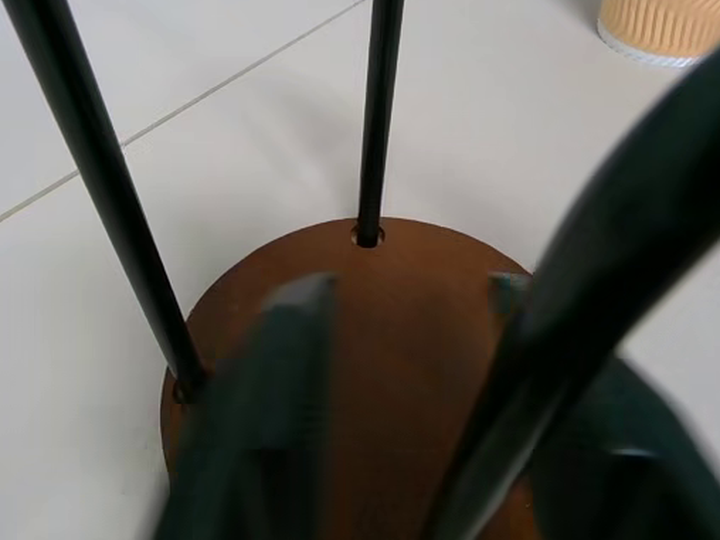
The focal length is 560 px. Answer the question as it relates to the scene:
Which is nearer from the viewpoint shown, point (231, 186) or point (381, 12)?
point (381, 12)

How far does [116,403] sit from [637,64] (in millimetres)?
257

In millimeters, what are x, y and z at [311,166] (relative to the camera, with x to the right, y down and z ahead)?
(-18, -39, 208)

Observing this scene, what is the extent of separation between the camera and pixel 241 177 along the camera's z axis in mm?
205

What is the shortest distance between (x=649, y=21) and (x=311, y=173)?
16.2cm

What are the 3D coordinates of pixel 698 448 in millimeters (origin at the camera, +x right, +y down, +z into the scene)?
(42, 22, 71)

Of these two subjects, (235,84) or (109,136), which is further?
(235,84)

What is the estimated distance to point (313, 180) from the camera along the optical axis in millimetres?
203

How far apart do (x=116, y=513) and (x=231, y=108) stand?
160 mm

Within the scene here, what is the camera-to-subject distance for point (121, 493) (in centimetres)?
13.5

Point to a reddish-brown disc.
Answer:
(379, 330)

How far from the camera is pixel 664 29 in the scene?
23.6 cm

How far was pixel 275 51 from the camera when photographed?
0.257 metres

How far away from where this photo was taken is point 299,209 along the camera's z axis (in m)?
0.193

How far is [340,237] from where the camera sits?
0.167 metres

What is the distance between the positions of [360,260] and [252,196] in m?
0.060

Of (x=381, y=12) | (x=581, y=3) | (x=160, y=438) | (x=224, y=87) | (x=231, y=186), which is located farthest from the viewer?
(x=581, y=3)

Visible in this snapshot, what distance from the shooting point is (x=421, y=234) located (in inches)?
6.58
